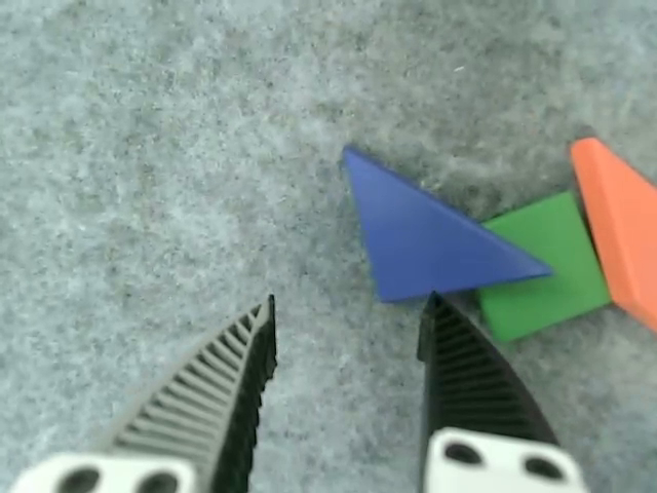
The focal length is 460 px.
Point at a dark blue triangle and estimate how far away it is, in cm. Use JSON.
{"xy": [425, 247], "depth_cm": 13.2}
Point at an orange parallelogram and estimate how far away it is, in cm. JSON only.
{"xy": [619, 197], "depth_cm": 13.1}
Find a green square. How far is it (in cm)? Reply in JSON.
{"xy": [548, 228], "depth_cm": 13.6}
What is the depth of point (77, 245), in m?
0.151
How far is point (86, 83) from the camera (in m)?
0.148
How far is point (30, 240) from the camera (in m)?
0.151
